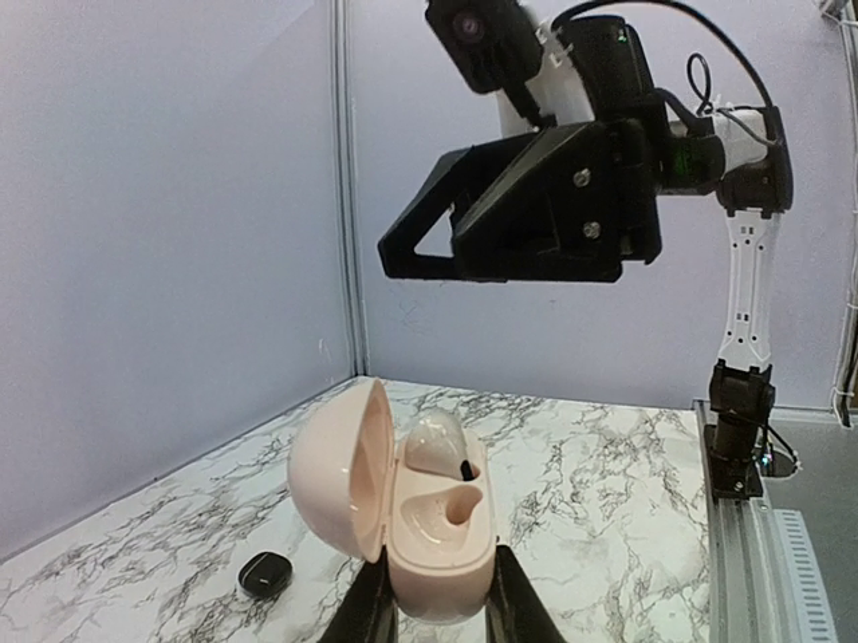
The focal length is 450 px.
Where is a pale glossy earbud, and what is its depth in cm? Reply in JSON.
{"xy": [441, 445], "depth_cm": 9.4}
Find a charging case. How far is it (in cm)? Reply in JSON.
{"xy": [416, 516], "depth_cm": 8.2}
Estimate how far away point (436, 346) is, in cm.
95.6
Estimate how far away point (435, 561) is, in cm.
7.1
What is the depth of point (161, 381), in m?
0.606
